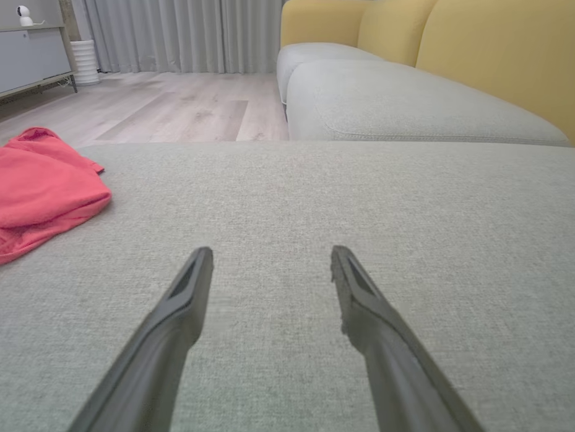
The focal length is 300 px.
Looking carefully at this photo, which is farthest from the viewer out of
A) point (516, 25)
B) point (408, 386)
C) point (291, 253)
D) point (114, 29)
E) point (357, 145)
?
point (114, 29)

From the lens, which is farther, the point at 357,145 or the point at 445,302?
the point at 357,145

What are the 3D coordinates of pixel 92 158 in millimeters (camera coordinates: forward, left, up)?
(367, 244, 72)

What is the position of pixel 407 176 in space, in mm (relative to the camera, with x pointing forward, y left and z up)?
(315, -121, 39)

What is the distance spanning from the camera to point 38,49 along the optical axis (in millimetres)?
1988

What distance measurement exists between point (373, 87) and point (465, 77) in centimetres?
51.5

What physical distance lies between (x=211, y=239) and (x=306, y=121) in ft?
2.260

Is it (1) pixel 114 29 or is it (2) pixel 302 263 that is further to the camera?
(1) pixel 114 29

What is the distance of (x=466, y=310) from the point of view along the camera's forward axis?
18.0 centimetres

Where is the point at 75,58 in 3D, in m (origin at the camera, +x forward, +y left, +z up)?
(2.533, 1.831, 1.368)

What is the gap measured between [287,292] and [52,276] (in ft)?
0.519

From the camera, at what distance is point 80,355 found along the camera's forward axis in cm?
14.8

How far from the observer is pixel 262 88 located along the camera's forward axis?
8.754 feet

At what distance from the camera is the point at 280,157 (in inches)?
14.19

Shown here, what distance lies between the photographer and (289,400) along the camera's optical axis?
0.454 ft

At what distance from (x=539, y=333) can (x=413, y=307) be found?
0.069 meters

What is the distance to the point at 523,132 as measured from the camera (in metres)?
0.636

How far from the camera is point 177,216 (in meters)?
0.248

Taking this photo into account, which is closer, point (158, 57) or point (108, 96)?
point (108, 96)

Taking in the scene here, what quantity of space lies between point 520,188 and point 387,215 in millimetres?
151

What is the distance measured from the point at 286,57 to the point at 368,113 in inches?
62.87

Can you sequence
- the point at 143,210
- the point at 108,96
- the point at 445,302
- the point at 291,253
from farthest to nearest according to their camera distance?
1. the point at 108,96
2. the point at 143,210
3. the point at 291,253
4. the point at 445,302

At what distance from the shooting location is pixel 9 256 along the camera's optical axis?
199mm
